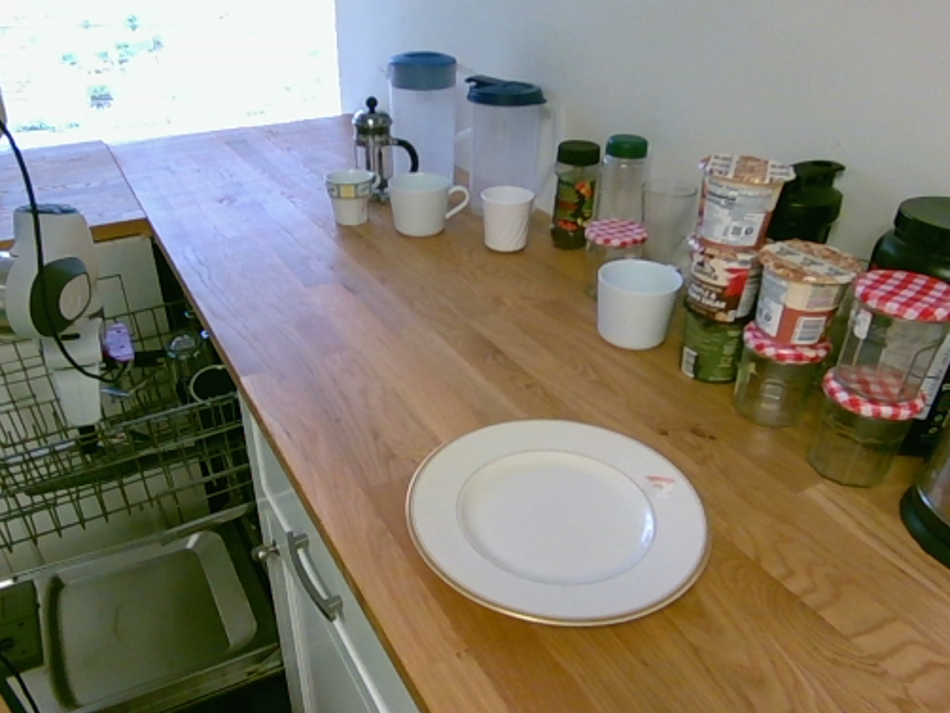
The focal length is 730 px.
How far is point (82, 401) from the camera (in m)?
0.897
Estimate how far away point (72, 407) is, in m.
0.895
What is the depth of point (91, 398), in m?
0.900
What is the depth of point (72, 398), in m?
0.890
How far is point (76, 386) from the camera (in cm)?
88.8
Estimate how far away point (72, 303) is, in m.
0.828
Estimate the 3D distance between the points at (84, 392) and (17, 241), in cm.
19.1
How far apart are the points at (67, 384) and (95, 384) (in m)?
0.031
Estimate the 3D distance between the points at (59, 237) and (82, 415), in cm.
21.8
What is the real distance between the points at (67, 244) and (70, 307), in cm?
8.0
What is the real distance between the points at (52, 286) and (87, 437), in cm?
29.3
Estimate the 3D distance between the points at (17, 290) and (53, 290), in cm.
3.4
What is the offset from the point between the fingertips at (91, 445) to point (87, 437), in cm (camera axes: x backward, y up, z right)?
2.1, 1.2, 0.5
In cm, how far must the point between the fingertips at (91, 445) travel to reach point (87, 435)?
2.8
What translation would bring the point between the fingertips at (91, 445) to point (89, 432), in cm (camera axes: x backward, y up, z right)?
2.6, 2.0, 1.0
